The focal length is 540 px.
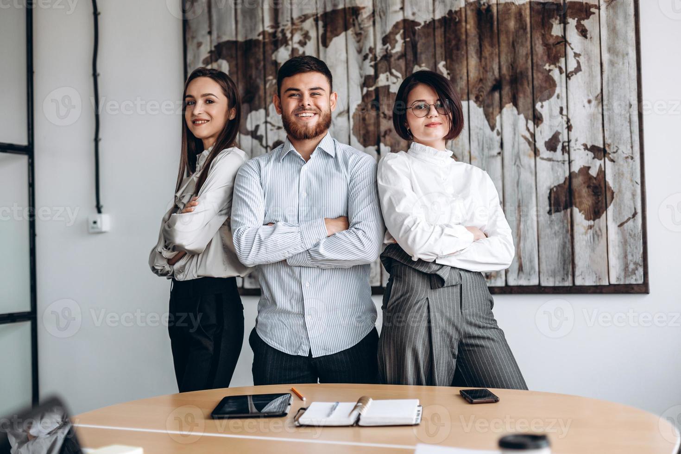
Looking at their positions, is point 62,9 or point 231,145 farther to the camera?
point 62,9

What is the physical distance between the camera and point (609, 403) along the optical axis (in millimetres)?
1304

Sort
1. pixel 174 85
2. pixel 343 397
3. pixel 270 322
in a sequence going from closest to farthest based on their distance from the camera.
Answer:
pixel 343 397, pixel 270 322, pixel 174 85

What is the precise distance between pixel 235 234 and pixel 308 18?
1.32 metres

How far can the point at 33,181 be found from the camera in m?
3.13

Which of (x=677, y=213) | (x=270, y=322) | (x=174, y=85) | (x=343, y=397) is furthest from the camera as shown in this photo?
(x=174, y=85)

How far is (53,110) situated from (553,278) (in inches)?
111

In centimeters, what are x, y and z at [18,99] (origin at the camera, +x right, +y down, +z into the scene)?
(-186, -73, 313)

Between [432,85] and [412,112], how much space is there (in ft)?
0.36

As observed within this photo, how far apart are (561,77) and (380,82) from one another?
0.79 metres

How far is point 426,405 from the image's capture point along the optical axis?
1.31 m

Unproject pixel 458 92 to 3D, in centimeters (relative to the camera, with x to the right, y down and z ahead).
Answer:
(53, -60, 243)

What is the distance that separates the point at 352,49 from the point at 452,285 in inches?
54.0

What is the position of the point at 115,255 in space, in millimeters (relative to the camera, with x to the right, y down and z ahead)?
(-1237, 159, 2984)

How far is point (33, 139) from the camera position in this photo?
313cm

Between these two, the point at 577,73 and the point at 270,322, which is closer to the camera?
the point at 270,322

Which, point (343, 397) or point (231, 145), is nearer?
point (343, 397)

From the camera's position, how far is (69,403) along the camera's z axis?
310cm

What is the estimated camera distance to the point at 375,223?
183cm

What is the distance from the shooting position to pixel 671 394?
7.29 feet

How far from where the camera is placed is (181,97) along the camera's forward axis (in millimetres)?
2875

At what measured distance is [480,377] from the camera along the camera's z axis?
168 centimetres

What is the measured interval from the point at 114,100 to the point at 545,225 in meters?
2.34
